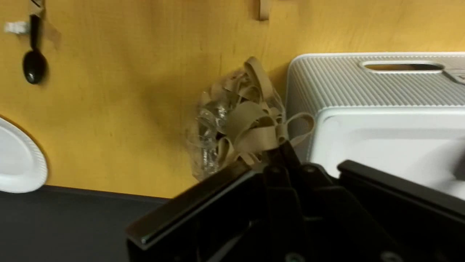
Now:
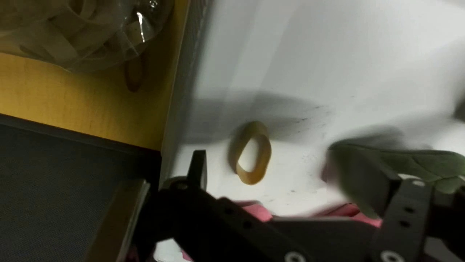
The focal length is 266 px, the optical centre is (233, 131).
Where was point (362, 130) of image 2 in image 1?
hidden
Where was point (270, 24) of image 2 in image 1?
[334, 165]
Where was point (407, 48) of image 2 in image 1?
[405, 161]
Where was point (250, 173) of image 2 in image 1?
hidden
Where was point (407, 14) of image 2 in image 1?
[397, 150]
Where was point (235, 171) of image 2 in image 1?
hidden
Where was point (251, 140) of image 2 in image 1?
hidden
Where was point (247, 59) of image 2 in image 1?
hidden
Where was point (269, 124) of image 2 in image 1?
hidden
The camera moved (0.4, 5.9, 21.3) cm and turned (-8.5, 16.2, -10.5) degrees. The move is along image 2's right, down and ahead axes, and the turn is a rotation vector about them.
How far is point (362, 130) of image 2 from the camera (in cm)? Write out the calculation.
In image 1: hidden, so can't triangulate
Depth by eye ≈ 18.6 cm
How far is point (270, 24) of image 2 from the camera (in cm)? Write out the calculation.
In image 1: (334, 165)
Lens distortion: small
With the camera's turn undone = (334, 165) rotated by (8.5, -16.2, 10.5) degrees = (250, 134)
Disparity in y = 134 - 24 = 110 px
Pixels from centre = 134 - 131 = 3 px
Depth = (focal length × move down - pixels from centre × move ahead) / disparity = (266 × 5.9 - 3 × 21.3) / 110 = (1569.4 - 63.9) / 110 = 1505.5 / 110 = 13.7 cm
